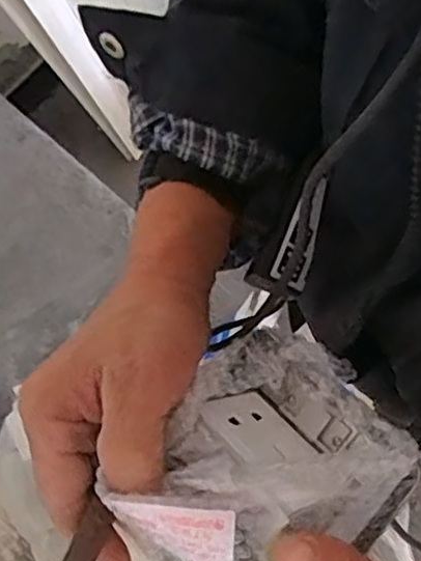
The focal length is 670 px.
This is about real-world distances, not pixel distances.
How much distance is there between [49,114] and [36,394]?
52.51 inches

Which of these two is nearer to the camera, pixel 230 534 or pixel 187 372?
pixel 230 534

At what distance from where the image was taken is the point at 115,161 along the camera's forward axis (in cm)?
148.2

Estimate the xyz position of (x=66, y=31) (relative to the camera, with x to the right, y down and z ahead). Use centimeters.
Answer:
(-22.8, -40.2, 118.2)

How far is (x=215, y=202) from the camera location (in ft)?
1.134

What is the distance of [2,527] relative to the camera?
0.922m

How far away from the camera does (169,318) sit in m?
0.299

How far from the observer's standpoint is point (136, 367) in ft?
0.914

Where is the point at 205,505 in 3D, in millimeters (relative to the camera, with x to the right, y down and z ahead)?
(-2, 92, 267)

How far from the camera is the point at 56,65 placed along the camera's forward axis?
1.224 metres

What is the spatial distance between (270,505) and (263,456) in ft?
0.133

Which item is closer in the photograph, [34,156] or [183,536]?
[183,536]

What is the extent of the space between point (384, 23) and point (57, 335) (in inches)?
32.47

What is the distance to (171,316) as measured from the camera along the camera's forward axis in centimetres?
30.0

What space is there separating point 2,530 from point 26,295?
0.331m

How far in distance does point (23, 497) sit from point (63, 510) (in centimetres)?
54.2

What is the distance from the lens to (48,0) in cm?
111.7

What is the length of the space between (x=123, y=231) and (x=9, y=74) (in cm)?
59.2

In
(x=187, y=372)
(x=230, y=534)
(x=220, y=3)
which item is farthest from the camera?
(x=220, y=3)

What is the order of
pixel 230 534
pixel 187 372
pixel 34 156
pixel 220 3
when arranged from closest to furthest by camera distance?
pixel 230 534 < pixel 187 372 < pixel 220 3 < pixel 34 156

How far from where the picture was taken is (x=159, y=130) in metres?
0.346

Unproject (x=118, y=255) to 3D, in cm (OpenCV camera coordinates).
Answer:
(-13.0, -3.3, 100.5)
